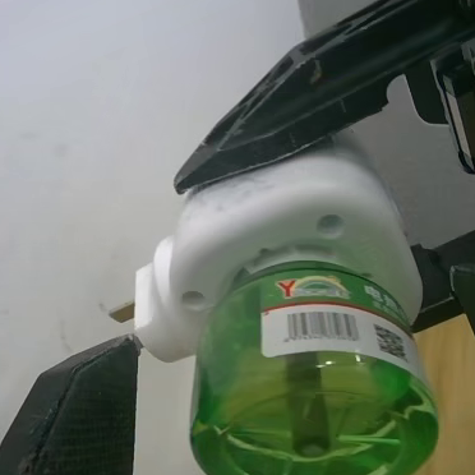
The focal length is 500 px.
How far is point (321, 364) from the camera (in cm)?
8.3
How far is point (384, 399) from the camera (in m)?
0.09
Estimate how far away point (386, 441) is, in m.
0.09
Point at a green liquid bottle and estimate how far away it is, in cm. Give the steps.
Pixel: (326, 427)
Opposite edges: (194, 383), (425, 383)
Apparent size = 425 - 194 = 231 px
Physical size ≈ 4.2 cm
Distance from the camera = focal length * physical size / apparent size = 500 * 4.2 / 231 = 9.1 cm
